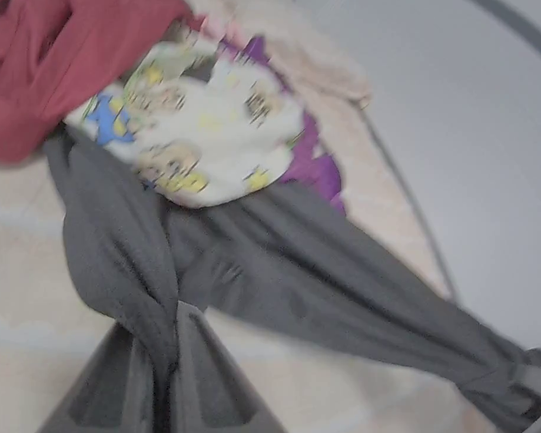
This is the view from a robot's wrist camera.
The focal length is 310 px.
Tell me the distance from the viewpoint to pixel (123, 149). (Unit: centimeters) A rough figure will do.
Looks like 19 centimeters.
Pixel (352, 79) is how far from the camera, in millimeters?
The depth is 768 millimeters.
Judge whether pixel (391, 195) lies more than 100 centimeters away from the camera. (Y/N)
N
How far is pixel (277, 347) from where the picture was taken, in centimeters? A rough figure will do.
That's 27 centimeters.
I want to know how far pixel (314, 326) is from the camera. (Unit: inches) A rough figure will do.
Pixel (314, 326) sits about 10 inches away.
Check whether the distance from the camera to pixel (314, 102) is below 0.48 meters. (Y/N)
N
